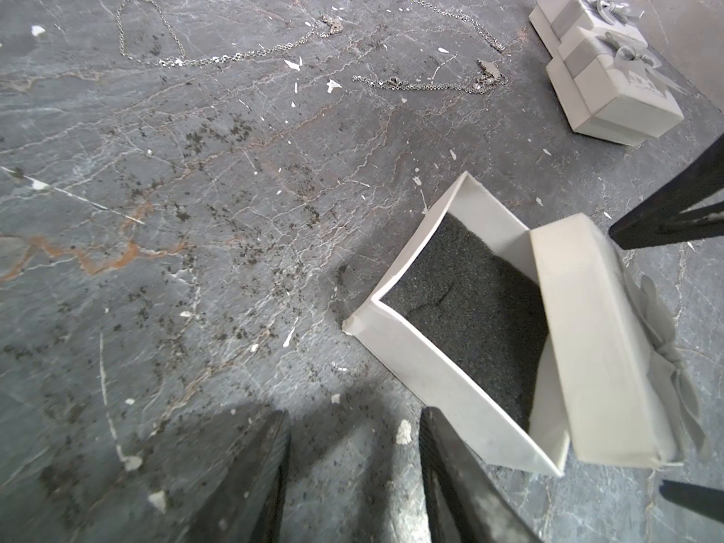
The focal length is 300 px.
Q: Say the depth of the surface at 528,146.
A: 8.3 inches
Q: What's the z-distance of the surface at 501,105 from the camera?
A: 8.8 inches
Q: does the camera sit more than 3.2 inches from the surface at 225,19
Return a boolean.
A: True
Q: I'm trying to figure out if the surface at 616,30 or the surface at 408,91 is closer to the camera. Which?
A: The surface at 408,91
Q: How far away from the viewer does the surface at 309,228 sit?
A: 5.2 inches
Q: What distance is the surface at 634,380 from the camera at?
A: 3.5 inches
